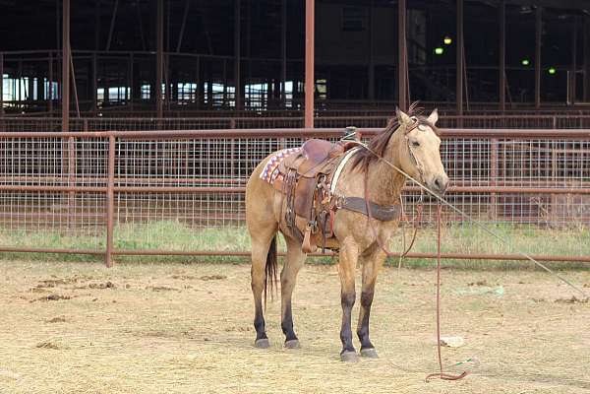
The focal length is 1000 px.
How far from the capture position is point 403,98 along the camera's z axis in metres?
16.4

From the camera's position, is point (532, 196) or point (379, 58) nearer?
point (532, 196)

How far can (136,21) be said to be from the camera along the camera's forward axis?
3225 centimetres

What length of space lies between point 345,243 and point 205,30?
82.2 ft

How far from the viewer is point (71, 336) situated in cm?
748

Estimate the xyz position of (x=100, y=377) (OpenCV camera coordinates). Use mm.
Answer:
(-1143, 1062, 5879)

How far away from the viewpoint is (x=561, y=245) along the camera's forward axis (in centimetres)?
1132

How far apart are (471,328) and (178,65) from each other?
2268 cm

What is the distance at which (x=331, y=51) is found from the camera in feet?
109

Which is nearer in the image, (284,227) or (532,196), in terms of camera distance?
(284,227)

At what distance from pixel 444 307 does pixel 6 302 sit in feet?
13.3

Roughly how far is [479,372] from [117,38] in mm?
28307

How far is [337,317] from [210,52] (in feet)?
74.9

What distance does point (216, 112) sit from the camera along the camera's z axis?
76.0 feet

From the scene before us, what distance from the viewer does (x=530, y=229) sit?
11484 millimetres

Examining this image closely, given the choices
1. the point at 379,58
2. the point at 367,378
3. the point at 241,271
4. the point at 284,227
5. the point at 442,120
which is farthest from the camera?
the point at 379,58

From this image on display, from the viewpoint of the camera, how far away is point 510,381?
5910 millimetres

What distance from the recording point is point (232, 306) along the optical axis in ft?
30.1

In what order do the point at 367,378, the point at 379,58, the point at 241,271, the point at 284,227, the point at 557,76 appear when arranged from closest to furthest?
the point at 367,378
the point at 284,227
the point at 241,271
the point at 379,58
the point at 557,76

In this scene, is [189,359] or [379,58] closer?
[189,359]

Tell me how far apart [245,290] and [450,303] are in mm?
2131

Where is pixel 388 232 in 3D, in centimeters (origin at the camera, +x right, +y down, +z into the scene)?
(62, 24, 656)

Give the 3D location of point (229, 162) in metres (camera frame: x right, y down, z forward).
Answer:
(-0.80, -0.43, 12.27)
